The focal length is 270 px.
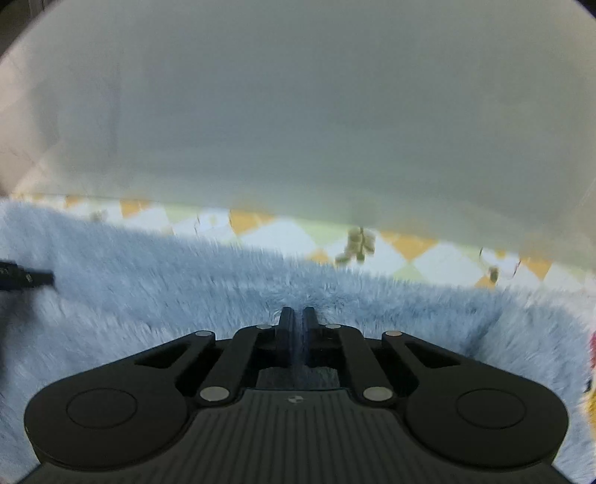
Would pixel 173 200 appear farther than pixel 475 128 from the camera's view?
Yes

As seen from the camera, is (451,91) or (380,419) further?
(451,91)

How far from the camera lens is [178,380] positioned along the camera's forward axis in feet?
0.195

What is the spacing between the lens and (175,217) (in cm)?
26.4

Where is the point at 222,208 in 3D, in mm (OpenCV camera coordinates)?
(-65, -41, 261)

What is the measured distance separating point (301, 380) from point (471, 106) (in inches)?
7.80

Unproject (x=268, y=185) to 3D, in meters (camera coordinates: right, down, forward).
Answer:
(-0.017, -0.056, 0.233)

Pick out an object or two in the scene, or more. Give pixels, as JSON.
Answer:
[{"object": "patterned cloth", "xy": [373, 246]}, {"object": "pants", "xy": [186, 298]}]

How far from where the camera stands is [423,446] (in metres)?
0.037

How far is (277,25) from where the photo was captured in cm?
13.1

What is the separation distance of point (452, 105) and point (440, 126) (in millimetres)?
19

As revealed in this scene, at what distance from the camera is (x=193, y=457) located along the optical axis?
36mm

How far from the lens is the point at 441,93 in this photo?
0.447 feet

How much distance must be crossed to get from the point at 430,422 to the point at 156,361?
0.076m

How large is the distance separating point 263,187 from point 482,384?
0.218 meters

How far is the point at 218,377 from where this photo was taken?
2.47 inches

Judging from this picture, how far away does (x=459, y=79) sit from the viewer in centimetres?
12.3

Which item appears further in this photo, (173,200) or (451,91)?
(173,200)
